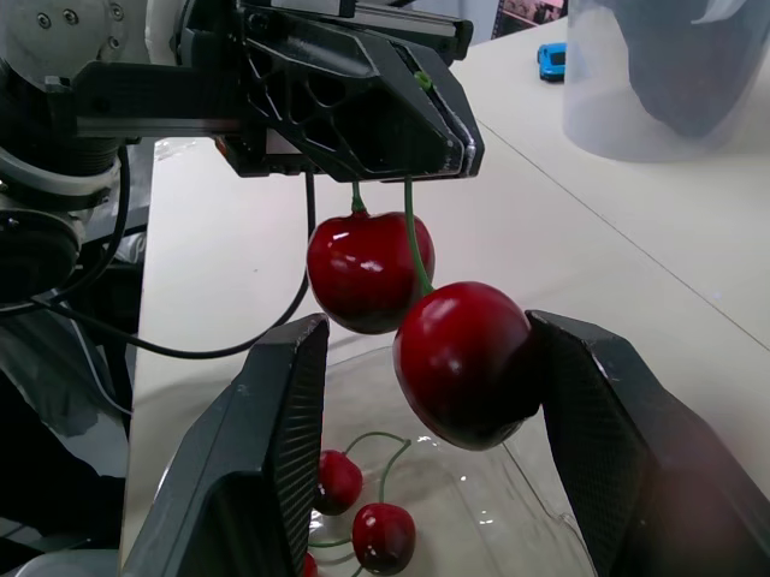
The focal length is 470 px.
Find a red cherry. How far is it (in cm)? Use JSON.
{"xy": [362, 277], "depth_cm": 10.1}
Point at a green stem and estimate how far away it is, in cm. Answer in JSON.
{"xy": [426, 287], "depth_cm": 10.0}
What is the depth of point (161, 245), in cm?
46.9
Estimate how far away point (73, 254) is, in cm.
25.7
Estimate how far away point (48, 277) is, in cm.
25.3
